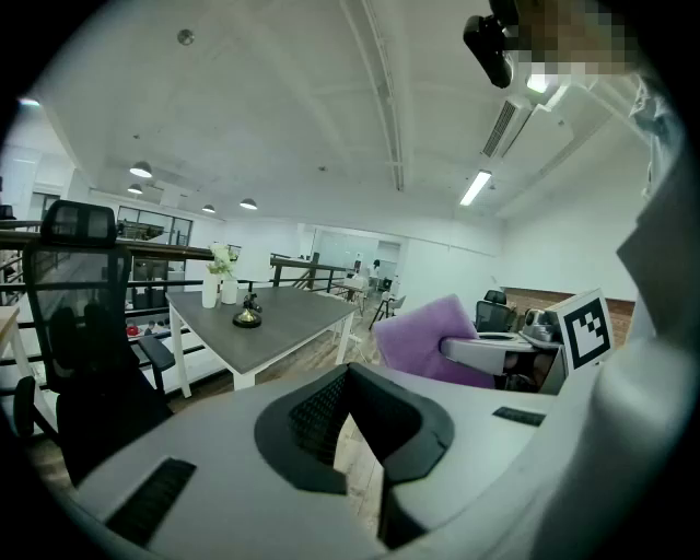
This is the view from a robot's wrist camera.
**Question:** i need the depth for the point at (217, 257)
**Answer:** ~0.67 metres

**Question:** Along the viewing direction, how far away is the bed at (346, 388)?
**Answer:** not in this picture

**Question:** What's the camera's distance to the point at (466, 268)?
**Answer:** ~3.60 metres

